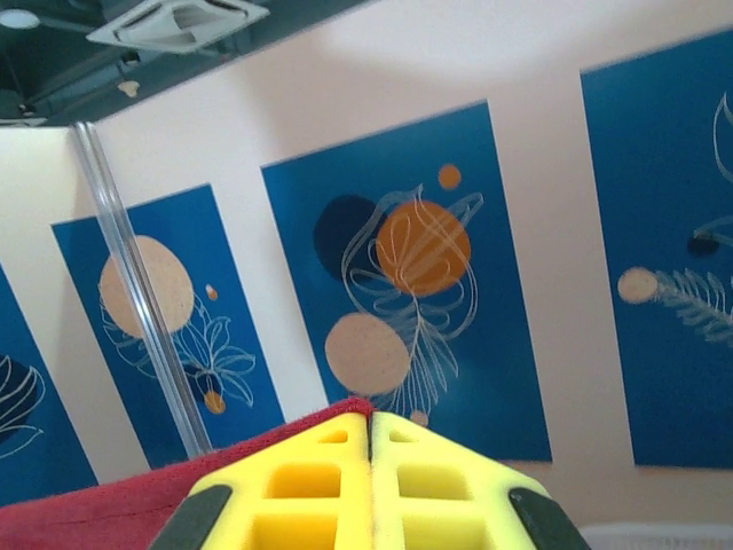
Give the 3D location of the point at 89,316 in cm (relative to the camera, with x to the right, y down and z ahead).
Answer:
(-56.6, 8.6, 92.1)

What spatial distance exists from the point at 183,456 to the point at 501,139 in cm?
99.8

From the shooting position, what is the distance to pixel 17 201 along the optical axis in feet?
2.72

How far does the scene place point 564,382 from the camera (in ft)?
2.38

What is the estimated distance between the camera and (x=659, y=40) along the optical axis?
0.56 m

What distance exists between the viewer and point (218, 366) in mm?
1021

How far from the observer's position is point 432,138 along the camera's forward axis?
69.6 cm

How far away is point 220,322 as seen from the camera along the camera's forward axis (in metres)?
0.98

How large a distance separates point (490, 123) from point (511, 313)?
29.8 cm

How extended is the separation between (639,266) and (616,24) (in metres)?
0.32

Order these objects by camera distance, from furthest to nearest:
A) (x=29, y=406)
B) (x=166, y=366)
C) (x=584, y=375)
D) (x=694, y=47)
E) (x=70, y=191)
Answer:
(x=166, y=366)
(x=70, y=191)
(x=29, y=406)
(x=584, y=375)
(x=694, y=47)

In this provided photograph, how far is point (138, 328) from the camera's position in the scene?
101.8cm

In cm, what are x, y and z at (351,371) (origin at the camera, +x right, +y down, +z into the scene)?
(-2.6, 18.9, 88.3)

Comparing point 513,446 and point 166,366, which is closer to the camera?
point 513,446

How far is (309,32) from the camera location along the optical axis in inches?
28.42

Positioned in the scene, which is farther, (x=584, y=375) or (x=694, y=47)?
(x=584, y=375)

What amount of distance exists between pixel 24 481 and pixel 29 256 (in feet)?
1.32

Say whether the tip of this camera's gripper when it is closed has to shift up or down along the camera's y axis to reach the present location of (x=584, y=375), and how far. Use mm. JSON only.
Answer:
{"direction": "down", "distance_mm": 125}

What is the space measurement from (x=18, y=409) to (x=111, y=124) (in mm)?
575

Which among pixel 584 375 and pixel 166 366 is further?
pixel 166 366

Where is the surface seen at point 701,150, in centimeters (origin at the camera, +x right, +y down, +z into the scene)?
(43.4, -16.0, 57.3)

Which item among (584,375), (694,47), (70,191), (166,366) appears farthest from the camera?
(166,366)

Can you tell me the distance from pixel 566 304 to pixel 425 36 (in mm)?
455

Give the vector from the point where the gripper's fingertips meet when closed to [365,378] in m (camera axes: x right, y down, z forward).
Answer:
(0.002, 0.167, 0.780)

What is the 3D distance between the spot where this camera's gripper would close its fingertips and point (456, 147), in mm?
651

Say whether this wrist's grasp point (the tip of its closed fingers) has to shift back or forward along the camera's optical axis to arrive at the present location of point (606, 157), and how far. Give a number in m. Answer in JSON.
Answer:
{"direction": "forward", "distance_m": 0.521}

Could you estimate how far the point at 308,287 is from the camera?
33.98 inches
